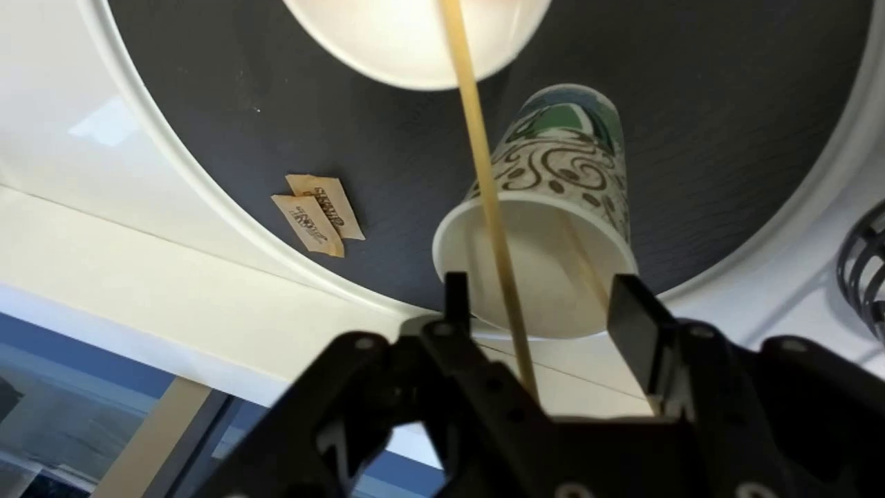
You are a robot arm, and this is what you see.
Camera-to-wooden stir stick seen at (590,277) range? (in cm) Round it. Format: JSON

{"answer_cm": 23}

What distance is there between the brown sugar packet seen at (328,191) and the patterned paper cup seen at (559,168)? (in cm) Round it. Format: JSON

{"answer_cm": 22}

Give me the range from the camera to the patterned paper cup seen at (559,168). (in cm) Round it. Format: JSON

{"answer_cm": 20}

